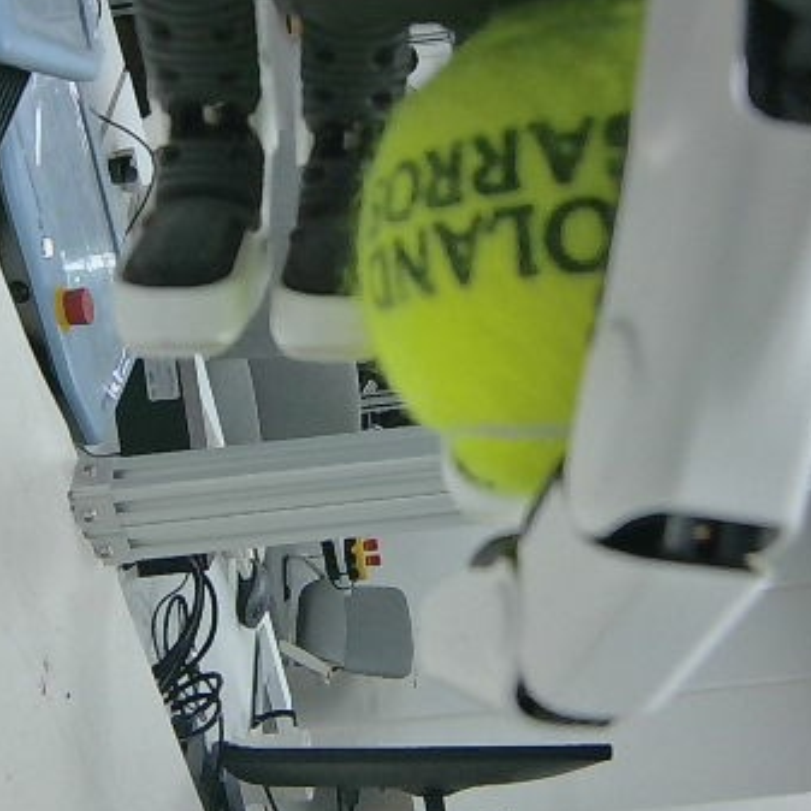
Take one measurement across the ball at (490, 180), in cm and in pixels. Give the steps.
Actual size ≈ 4.2 cm
Edge pixels: (447, 443), (520, 6)
Size in pixels = √((520 - 447)² + (443 - 6)²) = 443 px
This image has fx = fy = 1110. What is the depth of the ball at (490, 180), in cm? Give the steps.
Depth = focal length × actual size / size in pixels = 1110 × 4.2 / 443 = 10.5 cm
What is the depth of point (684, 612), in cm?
8.8
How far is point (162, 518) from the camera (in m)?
0.676
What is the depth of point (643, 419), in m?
0.081
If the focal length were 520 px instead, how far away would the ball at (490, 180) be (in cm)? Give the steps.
Depth = focal length × actual size / size in pixels = 520 × 4.2 / 443 = 4.9 cm
